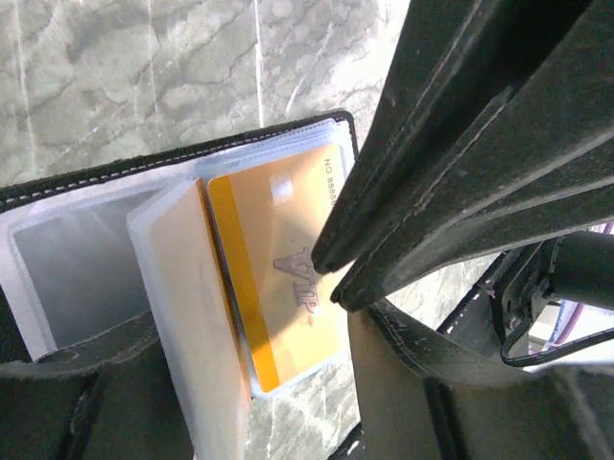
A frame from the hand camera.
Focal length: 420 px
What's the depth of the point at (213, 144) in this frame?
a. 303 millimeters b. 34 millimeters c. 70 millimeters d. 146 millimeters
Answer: d. 146 millimeters
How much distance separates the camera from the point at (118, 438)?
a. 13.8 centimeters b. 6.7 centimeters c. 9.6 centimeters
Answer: b. 6.7 centimeters
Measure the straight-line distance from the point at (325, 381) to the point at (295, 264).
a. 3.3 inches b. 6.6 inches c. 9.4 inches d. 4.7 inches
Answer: a. 3.3 inches
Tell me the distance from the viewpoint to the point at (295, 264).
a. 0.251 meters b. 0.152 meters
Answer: b. 0.152 meters
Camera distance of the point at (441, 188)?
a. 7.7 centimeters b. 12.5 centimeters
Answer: a. 7.7 centimeters
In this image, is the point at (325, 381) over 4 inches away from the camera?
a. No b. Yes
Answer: b. Yes
